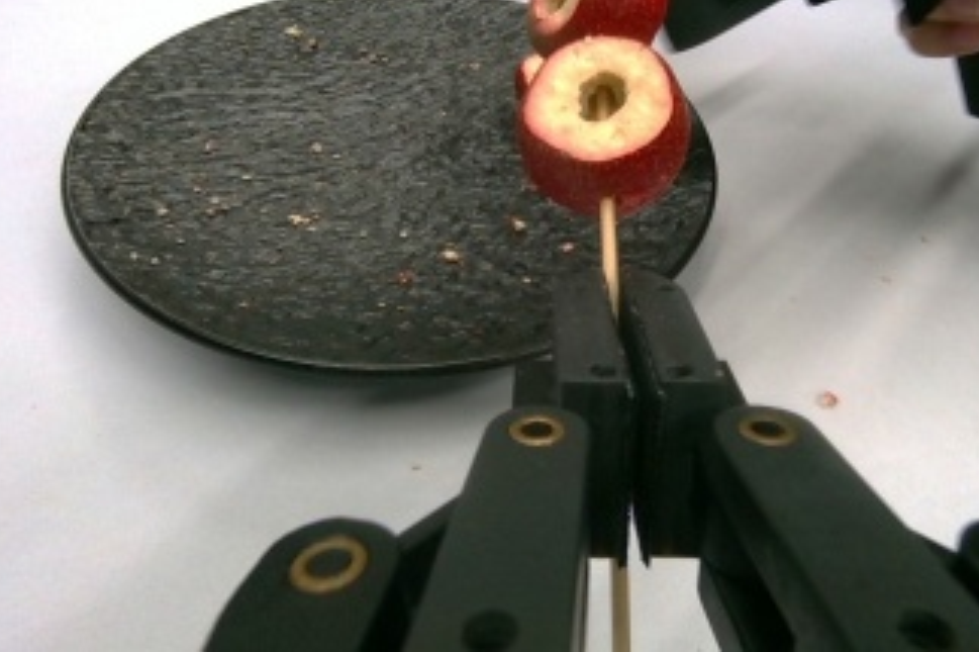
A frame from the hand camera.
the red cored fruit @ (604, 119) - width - 1 in
